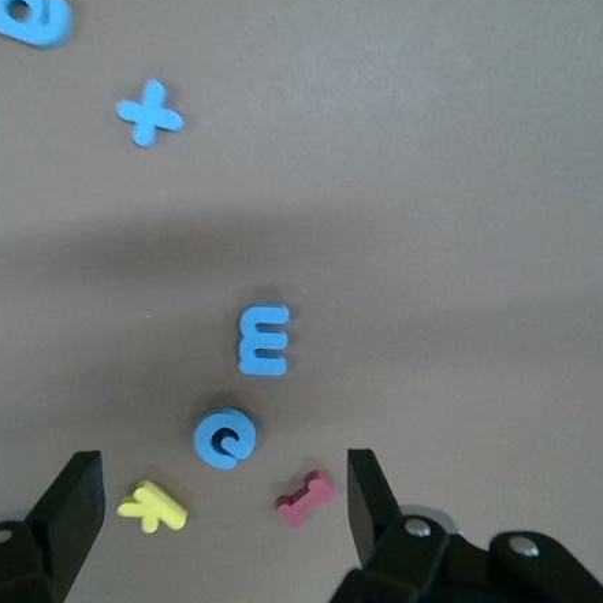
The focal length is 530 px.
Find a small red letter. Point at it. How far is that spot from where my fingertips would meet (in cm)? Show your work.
Where the fingertips would meet: at (223, 469), depth ≈ 16.4 cm
Small red letter: at (304, 497), depth ≈ 28.9 cm
Ahead = object depth − fingertip depth = 28.9 − 16.4 = 12.5 cm
Right of the fingertips ≈ 3.6 cm
Down from the fingertips ≈ 6.1 cm
Distance = √(ahead² + right² + down²) = √(12.5² + 3.6² + 6.1²) = 14.4 cm
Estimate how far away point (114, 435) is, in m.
0.29
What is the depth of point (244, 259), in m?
0.27
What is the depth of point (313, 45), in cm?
24.4
